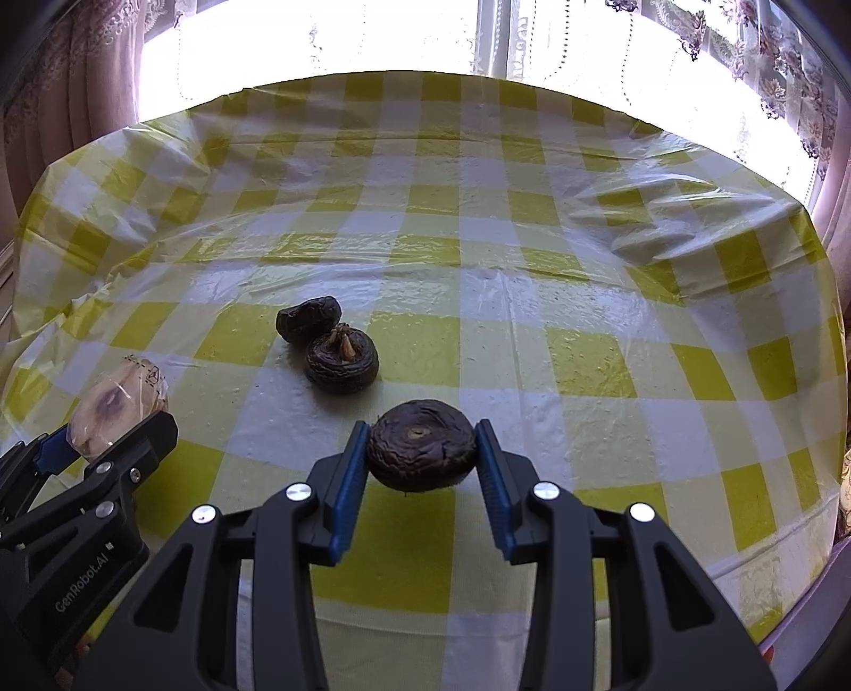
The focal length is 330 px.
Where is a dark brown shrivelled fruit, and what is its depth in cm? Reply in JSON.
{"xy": [341, 363], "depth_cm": 15.4}
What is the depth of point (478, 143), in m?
0.372
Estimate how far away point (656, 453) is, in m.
0.144
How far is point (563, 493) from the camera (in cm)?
7.3
